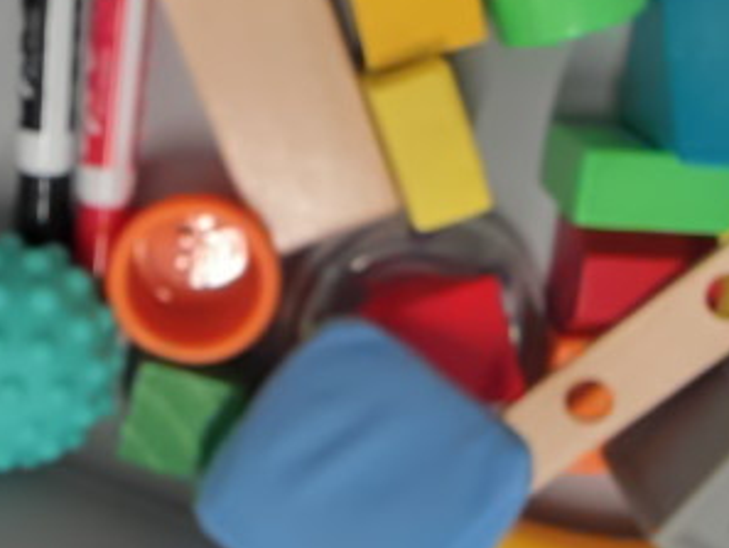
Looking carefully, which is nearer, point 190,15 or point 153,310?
point 190,15

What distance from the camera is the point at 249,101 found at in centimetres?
36.1

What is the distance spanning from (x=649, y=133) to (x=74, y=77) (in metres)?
0.169

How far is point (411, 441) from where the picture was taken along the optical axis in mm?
342

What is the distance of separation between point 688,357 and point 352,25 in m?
0.140

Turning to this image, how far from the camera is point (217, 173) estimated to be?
1.271 ft

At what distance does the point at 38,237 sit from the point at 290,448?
0.338ft

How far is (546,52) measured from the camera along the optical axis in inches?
15.29

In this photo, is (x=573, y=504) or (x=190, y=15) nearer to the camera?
(x=190, y=15)

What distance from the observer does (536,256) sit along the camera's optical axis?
16.07 inches

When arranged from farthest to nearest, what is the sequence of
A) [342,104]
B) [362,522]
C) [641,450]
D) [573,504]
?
[573,504] > [641,450] > [342,104] > [362,522]

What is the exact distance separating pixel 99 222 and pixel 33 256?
2.9 cm

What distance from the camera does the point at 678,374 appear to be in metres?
0.376

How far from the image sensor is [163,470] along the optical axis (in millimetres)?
372

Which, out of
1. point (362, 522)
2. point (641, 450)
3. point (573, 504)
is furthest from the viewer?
point (573, 504)

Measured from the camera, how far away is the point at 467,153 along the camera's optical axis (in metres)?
0.350

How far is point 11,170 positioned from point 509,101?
0.514ft

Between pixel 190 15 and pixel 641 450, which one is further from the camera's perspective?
pixel 641 450

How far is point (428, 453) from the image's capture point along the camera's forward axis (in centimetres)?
34.1

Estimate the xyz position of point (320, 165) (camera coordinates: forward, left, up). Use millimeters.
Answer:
(368, 13, 32)

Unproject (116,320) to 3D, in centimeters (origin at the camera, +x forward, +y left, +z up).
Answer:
(36.8, 7.4, -1.4)

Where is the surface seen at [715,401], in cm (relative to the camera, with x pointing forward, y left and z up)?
(37.2, -10.1, -3.7)

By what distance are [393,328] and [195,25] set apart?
105 mm
